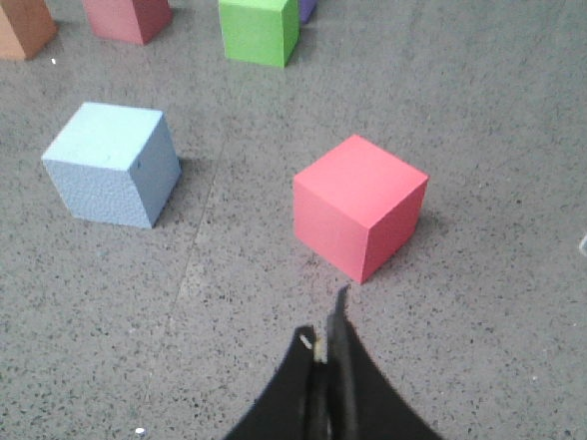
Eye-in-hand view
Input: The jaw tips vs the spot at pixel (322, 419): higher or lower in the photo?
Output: higher
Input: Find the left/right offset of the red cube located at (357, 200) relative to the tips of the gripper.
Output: right 0.8 inches
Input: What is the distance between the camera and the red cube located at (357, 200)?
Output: 11.6 inches
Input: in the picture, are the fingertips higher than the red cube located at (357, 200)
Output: no
